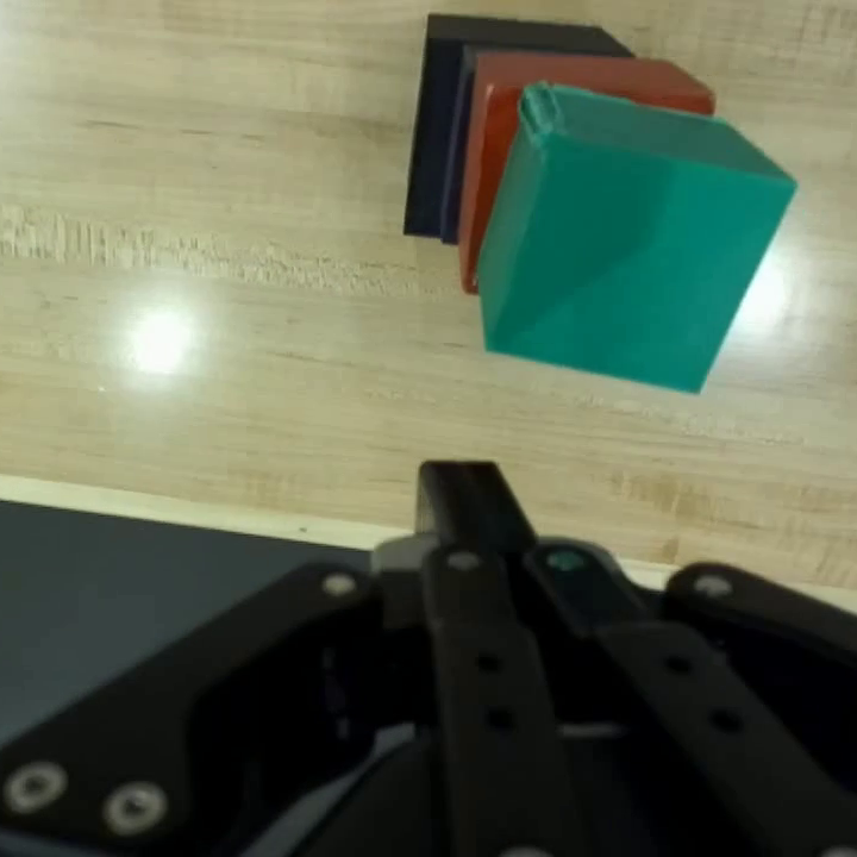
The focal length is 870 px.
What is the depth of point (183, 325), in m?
0.428
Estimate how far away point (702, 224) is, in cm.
15.6
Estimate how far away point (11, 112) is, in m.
0.384
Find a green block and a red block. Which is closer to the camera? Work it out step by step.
Green block: pixel (643, 194), depth ≈ 15.5 cm
Red block: pixel (648, 81), depth ≈ 20.1 cm
Compare the depths: 15.5 < 20.1
Closer: green block
